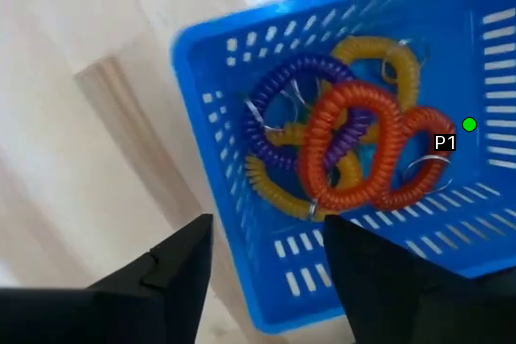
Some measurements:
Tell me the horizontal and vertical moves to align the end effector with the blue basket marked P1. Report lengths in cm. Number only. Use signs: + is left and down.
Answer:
(-11.1, -2.3)
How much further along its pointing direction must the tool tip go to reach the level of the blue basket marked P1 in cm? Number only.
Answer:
6.6
